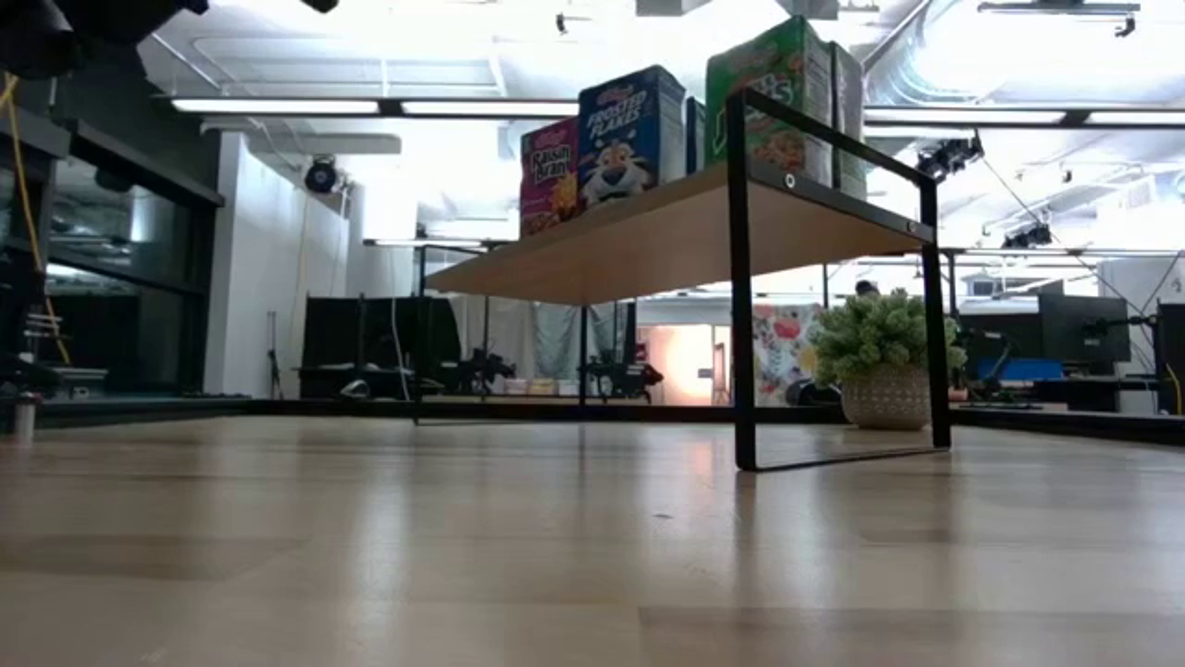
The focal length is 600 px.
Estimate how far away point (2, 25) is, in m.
0.377
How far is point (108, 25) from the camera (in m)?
0.407
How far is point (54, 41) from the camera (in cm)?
40.9
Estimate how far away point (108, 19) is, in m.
0.404
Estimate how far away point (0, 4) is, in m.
0.376
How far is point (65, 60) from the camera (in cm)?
42.4
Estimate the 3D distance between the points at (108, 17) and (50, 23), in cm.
3.8
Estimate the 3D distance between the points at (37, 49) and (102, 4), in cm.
5.5
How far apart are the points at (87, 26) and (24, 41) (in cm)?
3.7
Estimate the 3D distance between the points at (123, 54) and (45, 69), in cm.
5.4
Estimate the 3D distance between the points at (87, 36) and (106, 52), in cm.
1.3
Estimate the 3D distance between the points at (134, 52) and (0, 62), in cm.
7.8
